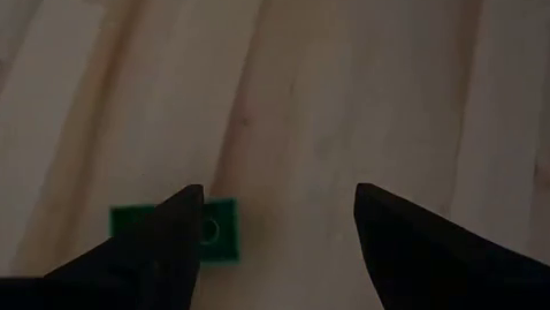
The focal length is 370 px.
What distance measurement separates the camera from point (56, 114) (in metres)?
0.21

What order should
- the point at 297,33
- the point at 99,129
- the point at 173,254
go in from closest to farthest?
the point at 173,254 < the point at 99,129 < the point at 297,33

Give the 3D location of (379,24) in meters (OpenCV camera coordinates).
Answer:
(0.066, -0.083, 0.238)

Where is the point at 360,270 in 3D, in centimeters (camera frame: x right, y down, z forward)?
(4.7, 6.4, 21.5)

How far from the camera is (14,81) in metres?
0.21

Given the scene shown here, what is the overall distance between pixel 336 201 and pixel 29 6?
0.729ft

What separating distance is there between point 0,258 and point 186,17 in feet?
0.57

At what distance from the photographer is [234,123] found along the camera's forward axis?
0.719ft

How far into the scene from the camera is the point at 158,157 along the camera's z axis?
0.21 metres

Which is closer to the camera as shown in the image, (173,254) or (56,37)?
(173,254)

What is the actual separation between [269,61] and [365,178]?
0.295 feet

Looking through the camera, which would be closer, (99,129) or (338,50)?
(99,129)

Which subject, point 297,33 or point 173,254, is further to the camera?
point 297,33

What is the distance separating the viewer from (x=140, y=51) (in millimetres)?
219

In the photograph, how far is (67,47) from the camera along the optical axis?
0.705ft

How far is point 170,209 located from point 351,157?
15.4 centimetres

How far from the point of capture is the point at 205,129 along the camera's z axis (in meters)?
0.22

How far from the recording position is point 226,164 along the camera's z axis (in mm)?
215

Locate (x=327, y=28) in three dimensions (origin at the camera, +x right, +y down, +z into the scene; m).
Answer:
(0.033, -0.080, 0.234)

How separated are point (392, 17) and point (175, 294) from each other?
0.22m

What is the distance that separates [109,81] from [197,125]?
2.33 inches

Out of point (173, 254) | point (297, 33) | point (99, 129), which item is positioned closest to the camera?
point (173, 254)

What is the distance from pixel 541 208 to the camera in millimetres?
232
